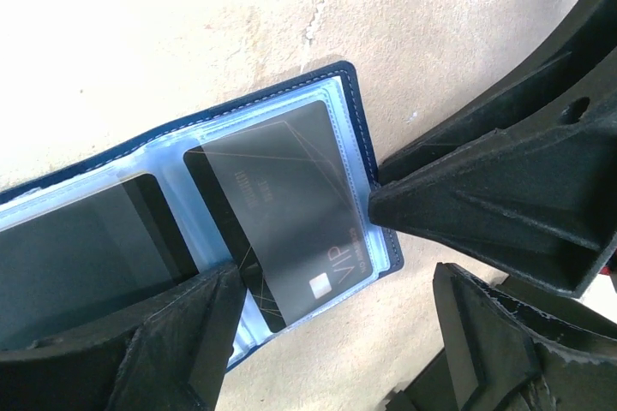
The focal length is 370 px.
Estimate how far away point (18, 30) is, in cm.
10.2
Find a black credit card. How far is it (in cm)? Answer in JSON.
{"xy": [268, 171], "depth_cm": 13.7}
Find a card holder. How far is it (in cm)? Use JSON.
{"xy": [303, 187], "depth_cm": 14.5}
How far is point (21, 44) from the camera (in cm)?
10.3
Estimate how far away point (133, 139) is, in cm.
12.3
